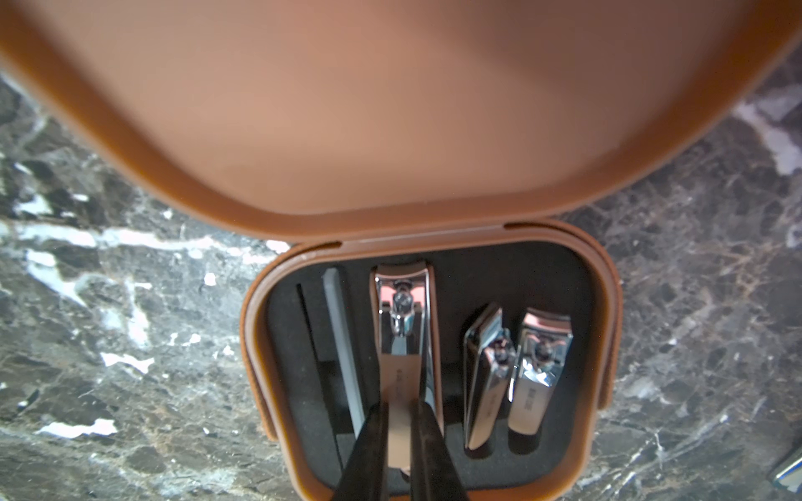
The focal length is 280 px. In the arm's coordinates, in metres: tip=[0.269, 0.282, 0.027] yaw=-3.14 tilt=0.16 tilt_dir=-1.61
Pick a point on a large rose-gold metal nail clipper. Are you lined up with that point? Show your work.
Large rose-gold metal nail clipper: at (406, 347)
Spot straight below the gripper: (399, 417)
Gap right in the picture ≈ 0.001 m
Gap up in the picture ≈ 0.028 m
Picture right, in the arm's axes = (cos(yaw), sin(yaw)) = (cos(-3.14), sin(-3.14)) = (-1.000, -0.002)
Picture up, in the arm's axes = (-sin(yaw), cos(yaw)) = (0.002, -1.000)
Move = gap right × picture right + gap up × picture up = 0.001 × (-1.000, -0.002) + 0.028 × (0.002, -1.000) = (-0.001, -0.028) m
New position = tip + move = (0.269, 0.282) + (-0.001, -0.028) = (0.268, 0.254) m
Length of the move = √((-0.001)² + (-0.028)²) = 0.028 m
Lined up (within 0.02 m)? 0.028 ≥ 0.02, so no
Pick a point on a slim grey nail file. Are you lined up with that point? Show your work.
Slim grey nail file: at (342, 347)
Spot straight below the gripper: (399, 417)
Gap right in the picture ≈ -0.018 m
Gap up in the picture ≈ 0.026 m
Picture right, in the arm's axes = (cos(yaw), sin(yaw)) = (cos(-3.14), sin(-3.14)) = (-1.000, -0.002)
Picture up, in the arm's axes = (-sin(yaw), cos(yaw)) = (0.002, -1.000)
Move = gap right × picture right + gap up × picture up = -0.018 × (-1.000, -0.002) + 0.026 × (0.002, -1.000) = (0.018, -0.026) m
New position = tip + move = (0.269, 0.282) + (0.018, -0.026) = (0.287, 0.256) m
Length of the move = √(0.018² + (-0.026)²) = 0.032 m
Lined up (within 0.02 m)? 0.032 ≥ 0.02, so no
